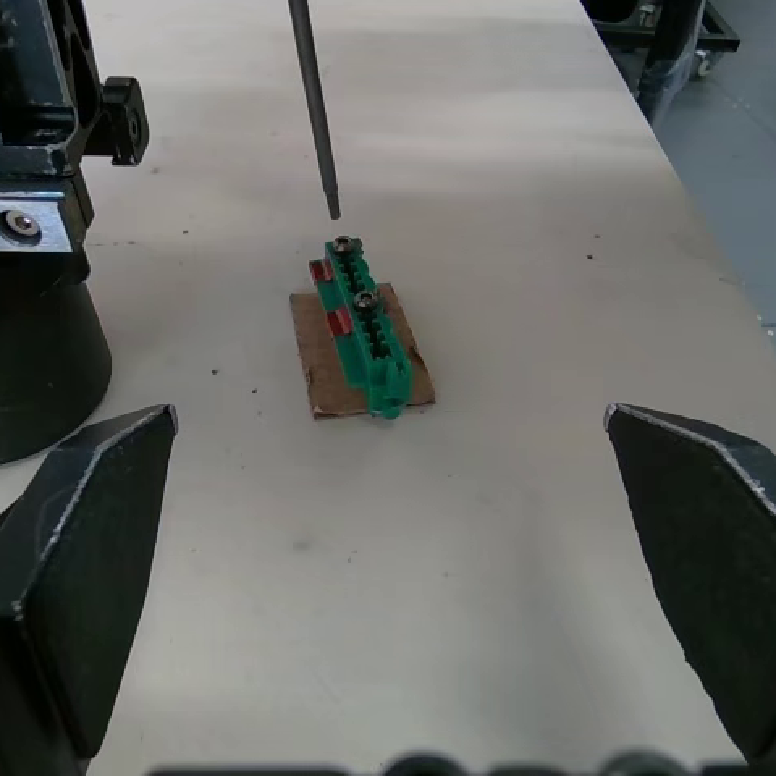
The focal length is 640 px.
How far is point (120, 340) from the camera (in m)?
0.157
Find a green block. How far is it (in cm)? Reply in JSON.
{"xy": [374, 362], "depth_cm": 13.1}
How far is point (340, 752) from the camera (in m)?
0.098
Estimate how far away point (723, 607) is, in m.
0.074
